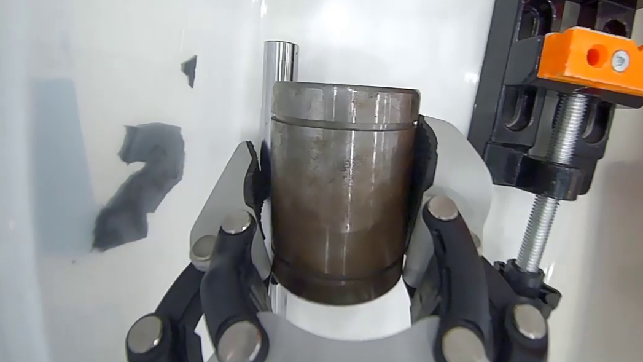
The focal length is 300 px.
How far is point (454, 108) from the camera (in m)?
0.141
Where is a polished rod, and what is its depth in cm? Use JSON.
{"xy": [280, 72], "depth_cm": 12.2}
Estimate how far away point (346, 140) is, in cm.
8.8
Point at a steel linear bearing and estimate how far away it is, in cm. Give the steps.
Location: (339, 188)
Opposite edges: (342, 305), (356, 85)
Size in pixels = √((356 − 342)² + (305 − 85)²) = 220 px
Real size ≈ 6.8 cm
Distance from the camera = focal length × real size ÷ size in pixels = 300 × 6.8 ÷ 220 = 9.3 cm
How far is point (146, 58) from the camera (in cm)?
12.3
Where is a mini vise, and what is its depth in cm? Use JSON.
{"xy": [584, 78], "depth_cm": 9.4}
